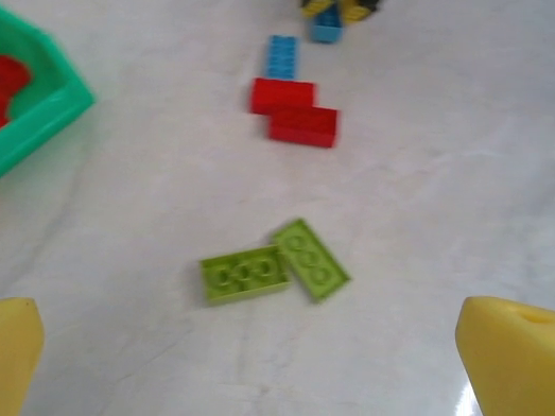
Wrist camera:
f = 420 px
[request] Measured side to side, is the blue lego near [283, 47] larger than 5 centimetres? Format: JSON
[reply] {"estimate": false}
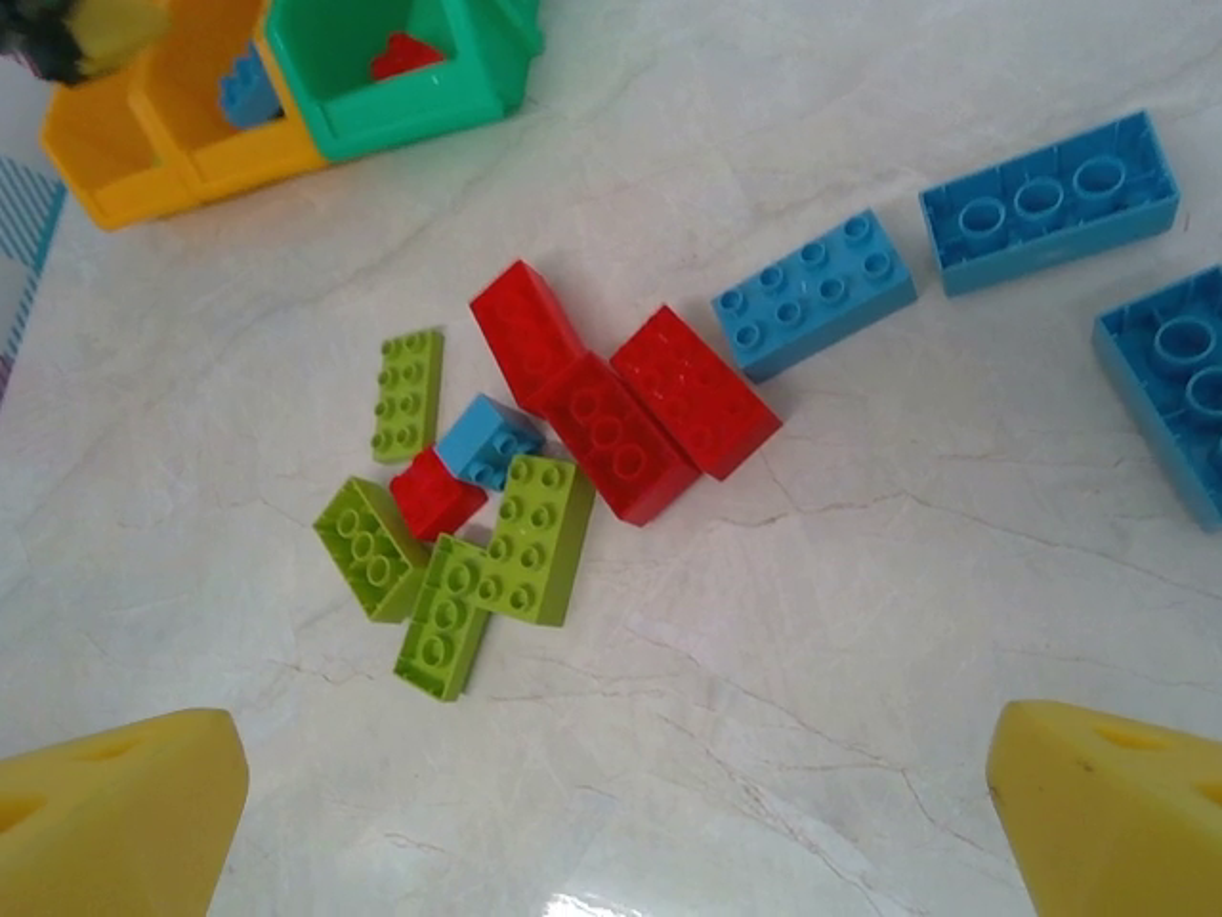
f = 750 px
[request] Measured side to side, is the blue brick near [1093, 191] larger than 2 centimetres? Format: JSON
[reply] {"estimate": true}
